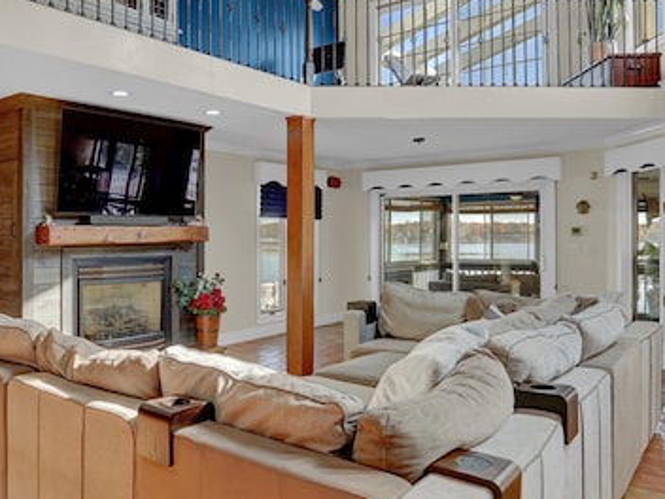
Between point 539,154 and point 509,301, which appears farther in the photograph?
point 539,154

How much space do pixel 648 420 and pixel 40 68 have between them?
4.34 m

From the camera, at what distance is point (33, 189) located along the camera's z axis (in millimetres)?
4495

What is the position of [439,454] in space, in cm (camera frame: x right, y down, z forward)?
(26, 51, 150)

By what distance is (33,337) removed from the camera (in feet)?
7.77

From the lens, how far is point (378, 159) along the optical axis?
8304 mm

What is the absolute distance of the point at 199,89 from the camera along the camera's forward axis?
412 centimetres

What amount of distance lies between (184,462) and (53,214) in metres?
3.73

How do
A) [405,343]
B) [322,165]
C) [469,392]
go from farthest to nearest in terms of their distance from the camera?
[322,165] > [405,343] > [469,392]

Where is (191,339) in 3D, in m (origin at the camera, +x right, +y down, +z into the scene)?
(-1.55, 0.98, 6.13)

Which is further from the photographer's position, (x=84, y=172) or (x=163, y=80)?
(x=84, y=172)

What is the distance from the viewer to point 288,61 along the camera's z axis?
748 centimetres

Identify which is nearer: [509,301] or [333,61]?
[509,301]

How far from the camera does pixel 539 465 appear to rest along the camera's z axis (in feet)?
5.56

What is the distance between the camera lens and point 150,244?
5630mm

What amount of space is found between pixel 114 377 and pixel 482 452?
4.14 ft

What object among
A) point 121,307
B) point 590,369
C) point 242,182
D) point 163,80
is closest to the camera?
point 590,369

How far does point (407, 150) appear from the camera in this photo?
24.6 feet

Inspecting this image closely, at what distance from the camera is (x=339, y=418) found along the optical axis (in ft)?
4.97

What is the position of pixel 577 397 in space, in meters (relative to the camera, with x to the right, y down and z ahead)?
(0.82, 0.50, 2.09)

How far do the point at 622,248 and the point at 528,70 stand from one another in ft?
7.76

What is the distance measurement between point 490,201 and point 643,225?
1.89 m

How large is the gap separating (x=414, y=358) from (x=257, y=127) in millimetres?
4222
